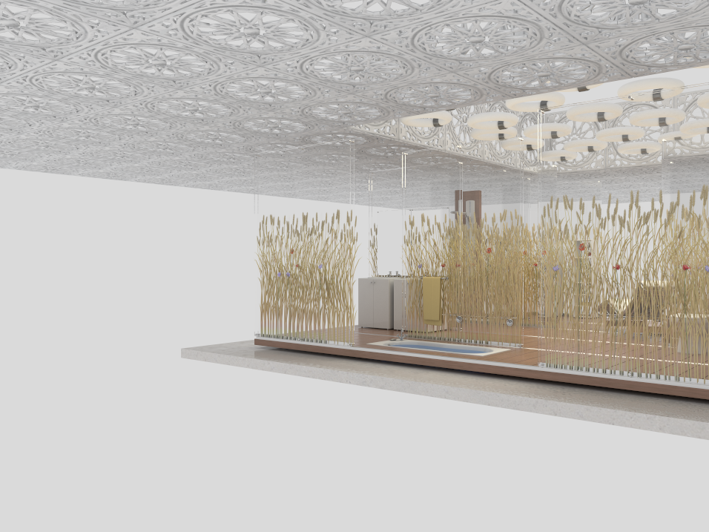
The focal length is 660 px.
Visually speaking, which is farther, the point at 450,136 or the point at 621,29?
the point at 450,136

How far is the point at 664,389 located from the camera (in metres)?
5.86

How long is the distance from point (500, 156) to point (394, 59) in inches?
121

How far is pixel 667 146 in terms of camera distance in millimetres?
5811

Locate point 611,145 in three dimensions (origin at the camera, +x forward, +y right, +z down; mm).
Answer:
(6130, 2411, -1134)

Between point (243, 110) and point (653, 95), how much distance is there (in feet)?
14.1

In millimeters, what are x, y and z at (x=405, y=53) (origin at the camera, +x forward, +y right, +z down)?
(5417, 420, -1758)

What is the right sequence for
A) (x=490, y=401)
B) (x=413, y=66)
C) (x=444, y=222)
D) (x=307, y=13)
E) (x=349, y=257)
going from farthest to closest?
(x=444, y=222), (x=349, y=257), (x=490, y=401), (x=413, y=66), (x=307, y=13)

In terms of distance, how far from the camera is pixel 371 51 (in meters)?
5.38

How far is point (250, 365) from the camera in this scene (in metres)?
8.43

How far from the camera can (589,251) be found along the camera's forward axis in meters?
6.27

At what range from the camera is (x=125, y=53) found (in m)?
5.47

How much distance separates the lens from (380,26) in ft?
15.9

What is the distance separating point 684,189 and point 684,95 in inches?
32.5

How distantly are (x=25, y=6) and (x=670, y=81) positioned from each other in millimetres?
6354

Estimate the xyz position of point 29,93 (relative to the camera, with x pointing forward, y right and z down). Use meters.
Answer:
(6.80, -3.34, -1.77)

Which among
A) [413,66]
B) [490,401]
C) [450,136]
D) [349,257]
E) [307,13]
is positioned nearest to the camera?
[307,13]

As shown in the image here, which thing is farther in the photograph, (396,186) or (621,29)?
(396,186)

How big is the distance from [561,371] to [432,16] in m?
3.68

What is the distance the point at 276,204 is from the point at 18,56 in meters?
4.03

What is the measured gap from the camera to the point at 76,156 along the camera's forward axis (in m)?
10.9

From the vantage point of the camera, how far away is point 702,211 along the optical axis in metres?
5.63

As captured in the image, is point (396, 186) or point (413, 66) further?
point (396, 186)
